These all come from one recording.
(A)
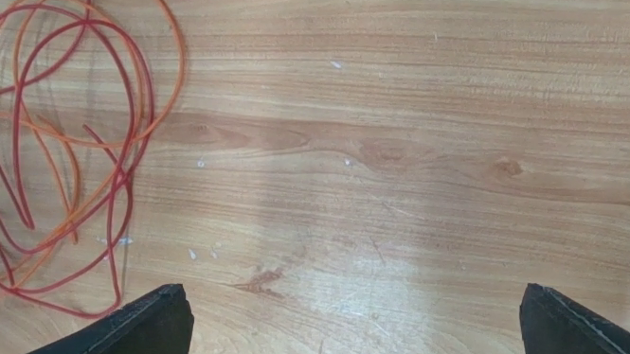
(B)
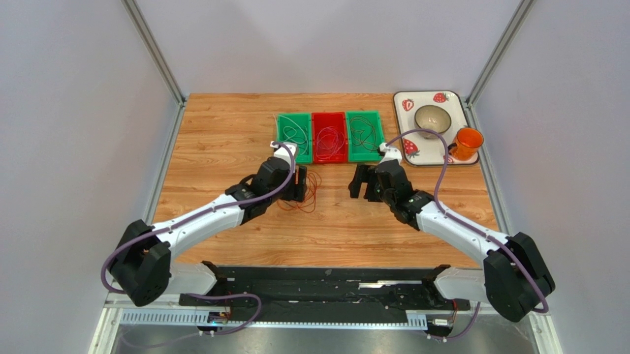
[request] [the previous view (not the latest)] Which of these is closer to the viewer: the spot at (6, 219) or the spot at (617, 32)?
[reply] The spot at (617, 32).
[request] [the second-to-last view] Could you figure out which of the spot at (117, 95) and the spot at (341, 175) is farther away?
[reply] The spot at (117, 95).
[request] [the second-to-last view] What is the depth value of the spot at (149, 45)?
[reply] 29.3 cm.
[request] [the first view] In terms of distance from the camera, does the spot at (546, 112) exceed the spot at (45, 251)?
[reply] No.
